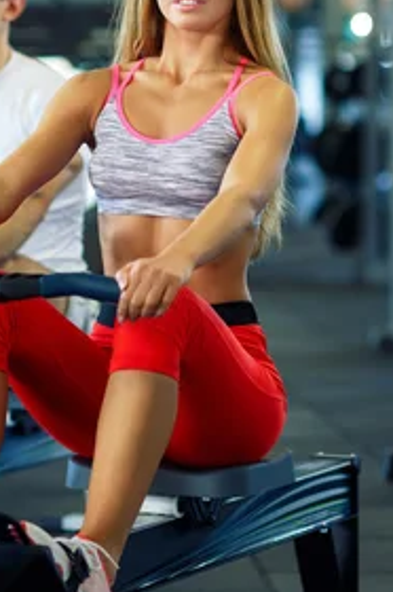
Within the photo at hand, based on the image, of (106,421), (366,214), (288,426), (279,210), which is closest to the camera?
(106,421)

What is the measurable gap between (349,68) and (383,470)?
7444 mm

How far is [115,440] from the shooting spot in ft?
7.99

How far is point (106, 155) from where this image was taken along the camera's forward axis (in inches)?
111

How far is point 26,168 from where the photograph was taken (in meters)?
2.82

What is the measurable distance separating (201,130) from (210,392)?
16.4 inches

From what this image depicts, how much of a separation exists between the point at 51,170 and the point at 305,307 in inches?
272

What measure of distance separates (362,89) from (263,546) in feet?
25.6

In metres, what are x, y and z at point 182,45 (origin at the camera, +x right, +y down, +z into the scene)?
(-0.02, -0.39, 2.88)

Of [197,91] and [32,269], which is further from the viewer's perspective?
[32,269]

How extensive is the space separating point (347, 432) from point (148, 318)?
129 inches

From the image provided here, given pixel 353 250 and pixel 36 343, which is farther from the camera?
pixel 353 250

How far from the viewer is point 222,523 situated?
9.17 feet

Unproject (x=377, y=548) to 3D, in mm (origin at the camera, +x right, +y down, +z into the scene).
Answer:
(387, 541, 4007)

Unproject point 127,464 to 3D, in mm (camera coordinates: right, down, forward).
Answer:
(-90, 220, 2434)

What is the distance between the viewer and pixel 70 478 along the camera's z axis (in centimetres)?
276

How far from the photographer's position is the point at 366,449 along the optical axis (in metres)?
5.31

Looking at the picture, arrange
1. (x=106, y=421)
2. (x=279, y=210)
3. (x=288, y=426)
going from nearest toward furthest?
(x=106, y=421) → (x=279, y=210) → (x=288, y=426)

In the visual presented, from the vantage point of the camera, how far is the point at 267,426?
8.98ft

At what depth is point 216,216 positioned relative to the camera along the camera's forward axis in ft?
8.37

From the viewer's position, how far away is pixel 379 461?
16.7 ft

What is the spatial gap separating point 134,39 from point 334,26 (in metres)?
13.3

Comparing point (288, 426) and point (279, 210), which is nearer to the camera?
point (279, 210)
